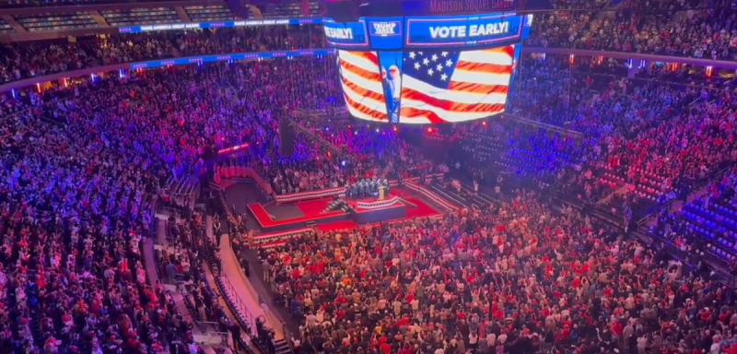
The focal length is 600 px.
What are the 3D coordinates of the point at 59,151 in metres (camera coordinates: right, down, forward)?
(-11.41, -0.94, 22.30)

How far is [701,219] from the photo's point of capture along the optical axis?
21641 millimetres

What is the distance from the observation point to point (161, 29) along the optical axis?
36562 mm

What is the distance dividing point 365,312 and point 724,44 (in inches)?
847

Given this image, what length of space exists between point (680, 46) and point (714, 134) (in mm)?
6240

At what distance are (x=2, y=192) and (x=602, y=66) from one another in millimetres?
30117

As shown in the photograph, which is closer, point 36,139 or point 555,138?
point 36,139

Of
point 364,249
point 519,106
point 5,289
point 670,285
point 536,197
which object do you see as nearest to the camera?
point 5,289

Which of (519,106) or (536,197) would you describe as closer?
(536,197)

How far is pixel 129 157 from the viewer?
25.8 metres

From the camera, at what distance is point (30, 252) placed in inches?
600

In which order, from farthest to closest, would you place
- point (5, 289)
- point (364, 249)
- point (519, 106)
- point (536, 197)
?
point (519, 106) → point (536, 197) → point (364, 249) → point (5, 289)

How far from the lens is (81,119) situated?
27.4m

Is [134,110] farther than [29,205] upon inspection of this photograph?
Yes

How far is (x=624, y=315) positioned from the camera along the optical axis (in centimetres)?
1541

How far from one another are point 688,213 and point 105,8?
3078 centimetres

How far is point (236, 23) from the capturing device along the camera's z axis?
130 feet

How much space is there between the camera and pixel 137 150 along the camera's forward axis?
26703mm

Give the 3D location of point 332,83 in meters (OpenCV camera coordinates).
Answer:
(-2.55, -6.54, 42.28)

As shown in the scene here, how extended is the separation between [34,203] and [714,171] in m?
23.6

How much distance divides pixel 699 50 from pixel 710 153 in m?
6.83

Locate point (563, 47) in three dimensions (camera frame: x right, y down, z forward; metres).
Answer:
(11.24, -7.47, 34.84)

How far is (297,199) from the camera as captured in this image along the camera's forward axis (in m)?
29.5
